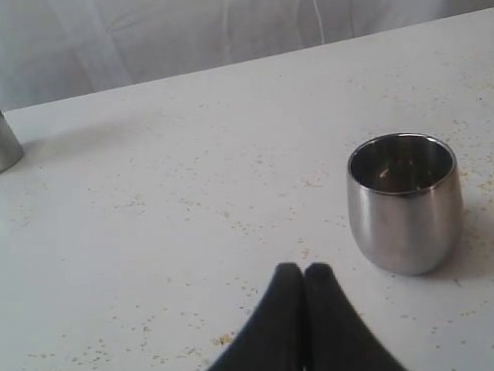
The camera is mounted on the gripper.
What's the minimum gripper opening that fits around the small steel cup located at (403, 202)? approx. 6.9 cm
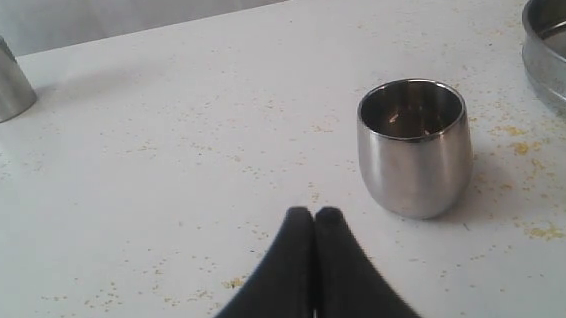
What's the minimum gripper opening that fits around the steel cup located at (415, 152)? approx. 6.9 cm
